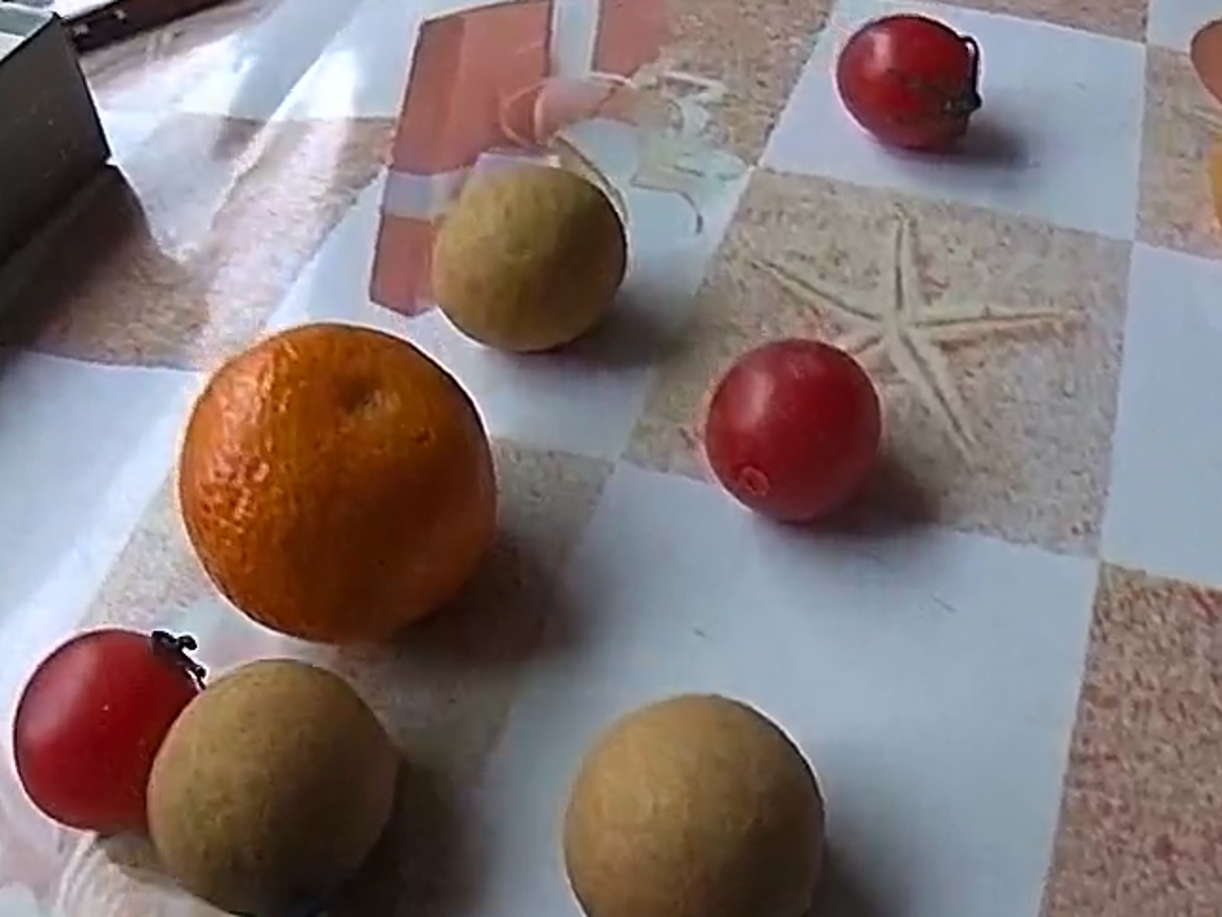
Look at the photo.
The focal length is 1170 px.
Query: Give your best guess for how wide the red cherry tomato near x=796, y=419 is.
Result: It measures about 2.1 centimetres.
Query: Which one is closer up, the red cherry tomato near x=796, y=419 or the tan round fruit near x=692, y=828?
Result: The nearer one is the tan round fruit.
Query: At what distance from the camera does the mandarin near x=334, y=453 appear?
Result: Roughly 11.6 centimetres.
